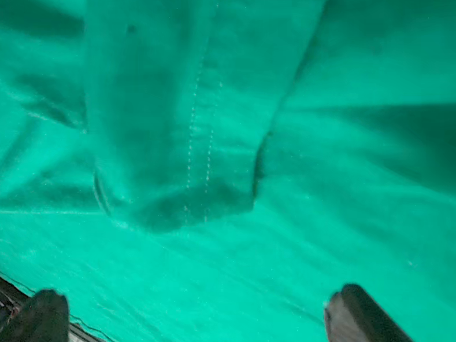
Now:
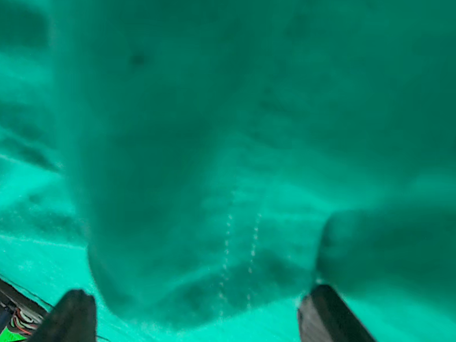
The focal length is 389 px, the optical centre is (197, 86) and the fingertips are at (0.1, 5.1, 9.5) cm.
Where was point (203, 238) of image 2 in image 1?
[172, 161]
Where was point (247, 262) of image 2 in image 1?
[204, 184]
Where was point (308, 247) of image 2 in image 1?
[246, 176]
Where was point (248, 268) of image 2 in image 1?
[204, 190]
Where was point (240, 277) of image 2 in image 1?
[199, 196]
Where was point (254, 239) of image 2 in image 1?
[207, 167]
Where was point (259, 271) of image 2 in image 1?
[212, 192]
